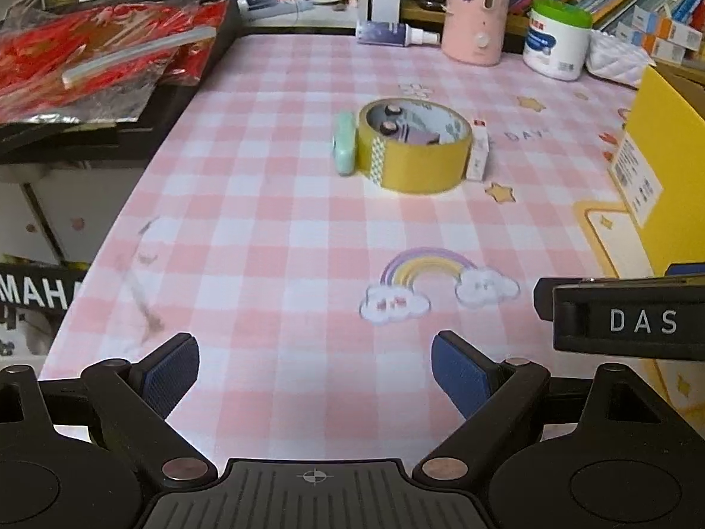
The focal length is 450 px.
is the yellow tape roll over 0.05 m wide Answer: Yes.
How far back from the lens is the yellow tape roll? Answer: ~0.310 m.
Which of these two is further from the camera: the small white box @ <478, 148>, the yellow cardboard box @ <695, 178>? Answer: The small white box.
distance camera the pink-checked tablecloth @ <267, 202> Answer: ~0.328 m.
